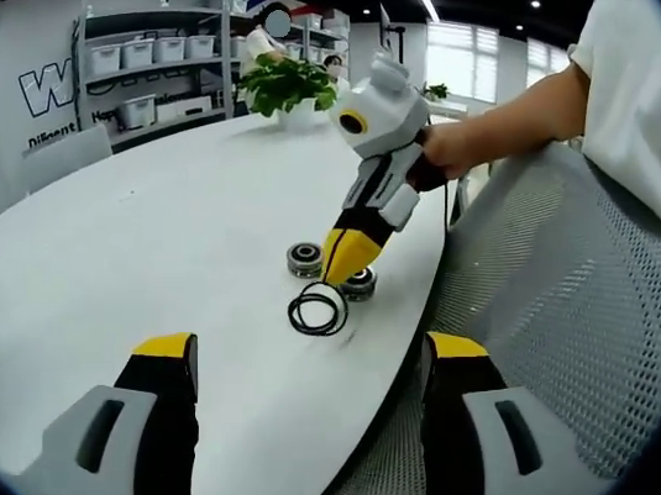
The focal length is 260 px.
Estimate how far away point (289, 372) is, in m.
0.176
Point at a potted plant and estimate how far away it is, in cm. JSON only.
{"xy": [288, 84], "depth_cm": 82.5}
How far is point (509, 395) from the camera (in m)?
0.048
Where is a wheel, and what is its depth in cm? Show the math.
Pixel: (305, 259)
Edge pixels: (303, 242), (303, 278)
Size in the image = 278 − 242 = 36 px
True size ≈ 4.0 cm
Depth = focal length × true size / size in the image = 260 × 4.0 / 36 = 28.9 cm
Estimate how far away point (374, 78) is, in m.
0.192
